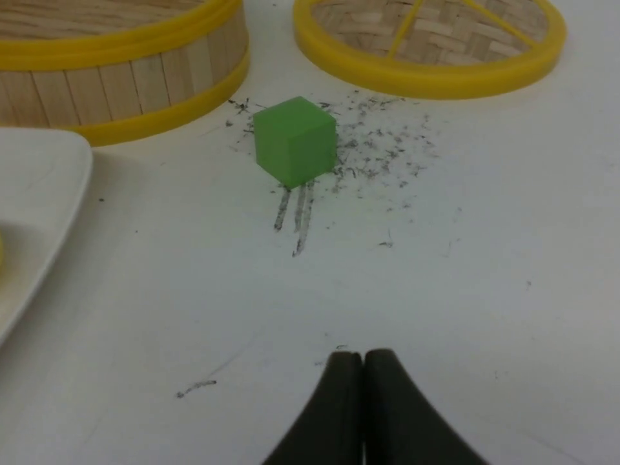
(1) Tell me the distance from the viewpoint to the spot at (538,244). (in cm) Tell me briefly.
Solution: The estimated depth of the spot at (538,244) from the camera is 30.2 centimeters.
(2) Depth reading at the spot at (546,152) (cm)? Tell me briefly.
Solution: The spot at (546,152) has a depth from the camera of 36.4 centimeters.
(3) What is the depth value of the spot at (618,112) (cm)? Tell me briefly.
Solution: In camera coordinates, the spot at (618,112) has a depth of 40.0 centimeters.
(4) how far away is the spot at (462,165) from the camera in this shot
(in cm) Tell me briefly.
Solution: The distance from the camera to the spot at (462,165) is 35.5 centimeters.
